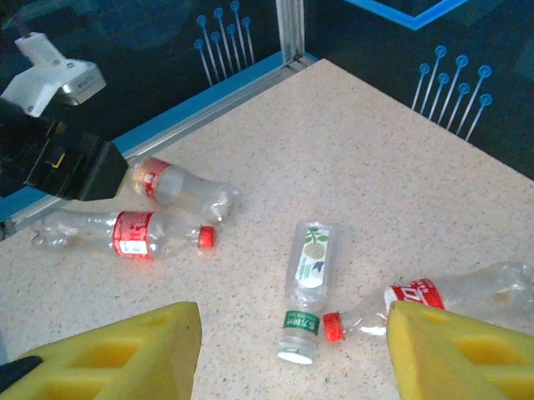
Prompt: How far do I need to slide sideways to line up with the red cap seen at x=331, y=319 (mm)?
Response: 46 mm to the right

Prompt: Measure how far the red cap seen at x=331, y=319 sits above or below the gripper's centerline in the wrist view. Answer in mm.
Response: 226 mm down

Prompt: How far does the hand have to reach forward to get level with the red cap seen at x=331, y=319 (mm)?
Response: 212 mm

